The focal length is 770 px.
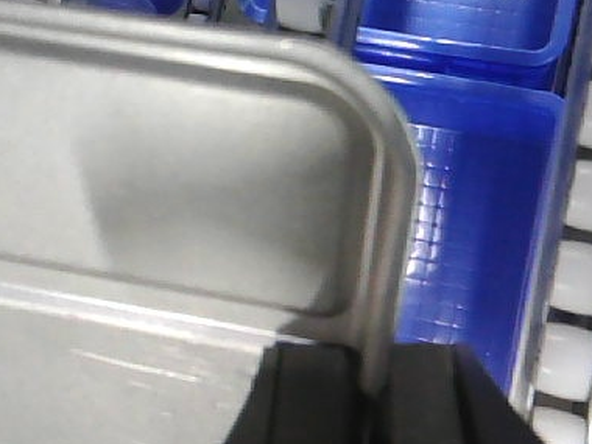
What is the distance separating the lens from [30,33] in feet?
0.470

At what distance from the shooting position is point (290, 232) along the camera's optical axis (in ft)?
0.466

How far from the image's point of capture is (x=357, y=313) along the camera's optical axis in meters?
0.129

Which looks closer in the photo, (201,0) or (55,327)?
(55,327)

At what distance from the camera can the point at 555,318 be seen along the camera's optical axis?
1.017 ft

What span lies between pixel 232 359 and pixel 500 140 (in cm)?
70.3

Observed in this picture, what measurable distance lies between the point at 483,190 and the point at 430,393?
74.2 centimetres

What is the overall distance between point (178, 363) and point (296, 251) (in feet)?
0.120

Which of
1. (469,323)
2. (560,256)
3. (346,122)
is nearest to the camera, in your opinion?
(346,122)

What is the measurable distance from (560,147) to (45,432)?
234mm

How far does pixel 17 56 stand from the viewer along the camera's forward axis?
149 millimetres

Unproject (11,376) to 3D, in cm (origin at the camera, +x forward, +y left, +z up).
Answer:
(17.4, 6.1, -3.3)

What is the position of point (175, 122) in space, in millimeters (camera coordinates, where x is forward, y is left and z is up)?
(143, 22, 18)

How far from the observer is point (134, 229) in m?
0.151

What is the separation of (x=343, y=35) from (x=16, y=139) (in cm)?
22.3

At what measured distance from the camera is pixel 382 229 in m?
0.132

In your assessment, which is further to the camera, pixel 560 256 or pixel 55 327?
pixel 560 256

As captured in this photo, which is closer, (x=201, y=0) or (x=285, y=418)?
(x=285, y=418)

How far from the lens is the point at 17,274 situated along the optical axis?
0.528ft

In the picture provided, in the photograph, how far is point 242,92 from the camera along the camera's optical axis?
0.453ft

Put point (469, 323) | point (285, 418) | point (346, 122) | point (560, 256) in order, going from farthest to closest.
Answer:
point (469, 323), point (560, 256), point (346, 122), point (285, 418)

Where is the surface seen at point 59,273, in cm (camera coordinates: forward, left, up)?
(15.8, 4.6, -1.0)
